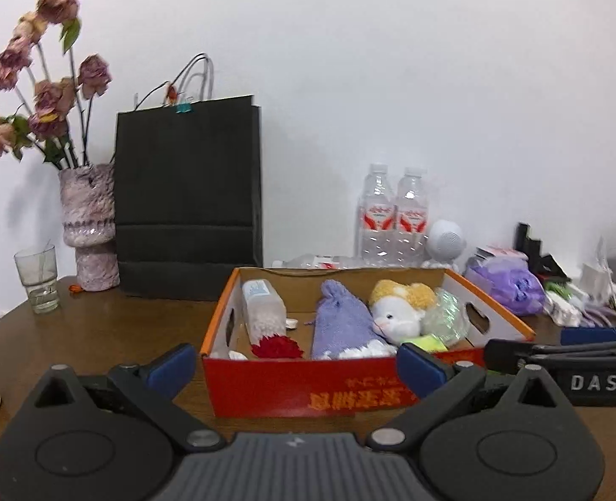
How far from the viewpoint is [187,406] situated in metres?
0.26

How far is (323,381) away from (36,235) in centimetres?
78.8

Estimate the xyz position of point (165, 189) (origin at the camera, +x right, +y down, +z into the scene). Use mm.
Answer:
(-227, -100, 463)

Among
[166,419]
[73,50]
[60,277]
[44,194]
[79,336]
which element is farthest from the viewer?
[60,277]

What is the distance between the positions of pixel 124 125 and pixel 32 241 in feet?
1.51

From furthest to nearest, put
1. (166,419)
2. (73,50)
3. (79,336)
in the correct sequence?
(73,50) → (79,336) → (166,419)

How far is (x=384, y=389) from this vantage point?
0.824ft

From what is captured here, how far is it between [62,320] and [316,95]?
59.1 cm

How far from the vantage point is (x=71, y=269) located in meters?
0.60

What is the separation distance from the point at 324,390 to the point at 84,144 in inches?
20.81

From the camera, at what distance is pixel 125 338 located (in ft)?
1.21

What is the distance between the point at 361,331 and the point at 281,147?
1.211 feet

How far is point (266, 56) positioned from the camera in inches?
20.18

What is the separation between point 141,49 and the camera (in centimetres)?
48.8

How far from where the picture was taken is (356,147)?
1.857ft

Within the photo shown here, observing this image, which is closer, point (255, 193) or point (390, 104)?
point (255, 193)

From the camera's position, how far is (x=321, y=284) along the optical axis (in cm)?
46.0

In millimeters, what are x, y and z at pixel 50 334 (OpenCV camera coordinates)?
(-386, 119, 344)

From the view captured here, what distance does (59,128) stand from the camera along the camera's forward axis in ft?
1.20

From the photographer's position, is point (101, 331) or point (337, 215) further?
point (337, 215)

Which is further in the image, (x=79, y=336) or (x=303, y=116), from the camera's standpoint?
(x=303, y=116)

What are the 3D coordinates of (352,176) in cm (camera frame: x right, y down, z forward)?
(8.4, -14.0, 58.1)

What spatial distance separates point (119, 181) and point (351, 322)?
43.1 cm
